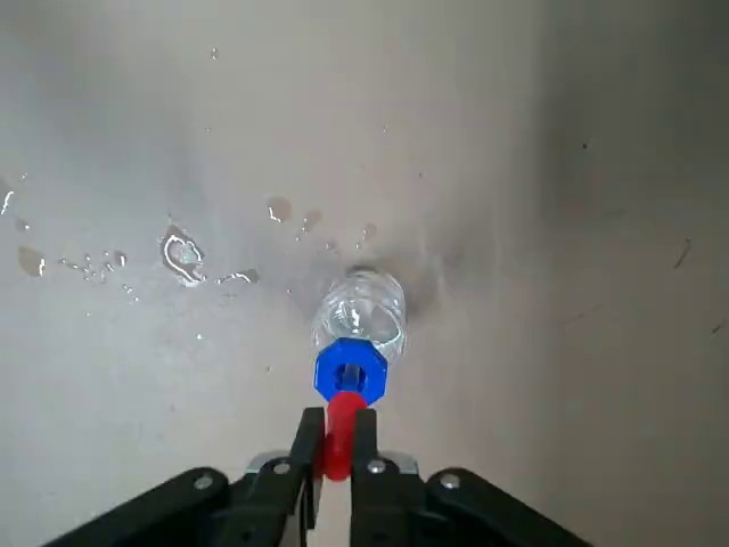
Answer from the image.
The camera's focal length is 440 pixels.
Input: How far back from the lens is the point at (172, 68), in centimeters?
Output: 28.4 centimeters or so.
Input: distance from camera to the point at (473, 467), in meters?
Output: The depth is 0.341 meters.
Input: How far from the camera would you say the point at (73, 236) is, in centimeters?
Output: Roughly 32.0 centimeters from the viewpoint.
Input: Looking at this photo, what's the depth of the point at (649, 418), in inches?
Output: 12.5 inches from the camera.
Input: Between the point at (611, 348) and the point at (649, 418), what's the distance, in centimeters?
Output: Roughly 6.4 centimeters in a straight line.
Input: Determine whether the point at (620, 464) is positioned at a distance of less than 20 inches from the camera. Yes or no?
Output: yes
